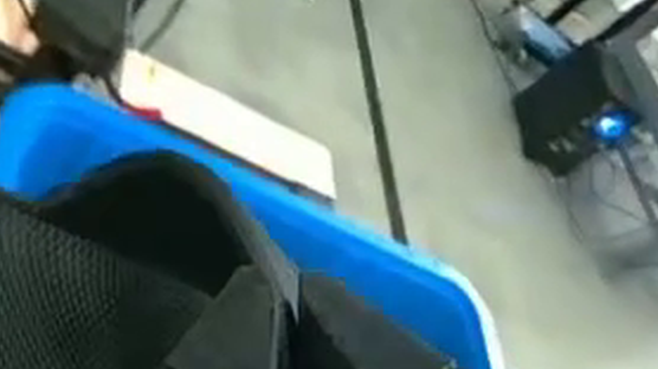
<question>How much distance separates the camera from the spot at pixel (x=488, y=143)?</question>
<answer>It's roughly 376 cm from the lens.</answer>
<question>distance from the spot at pixel (x=488, y=143) to the spot at pixel (x=285, y=133)?</question>
<answer>About 285 cm.</answer>
<question>Depth check: which is nearer the camera, the spot at pixel (x=614, y=346) or the spot at pixel (x=474, y=355)?</question>
<answer>The spot at pixel (x=474, y=355).</answer>
<question>So how far away from us is the spot at pixel (x=285, y=133) in this picture?</question>
<answer>103 cm or so.</answer>
<question>What is the distance between the camera and the spot at pixel (x=420, y=216)?</question>
<answer>Close to 296 cm.</answer>
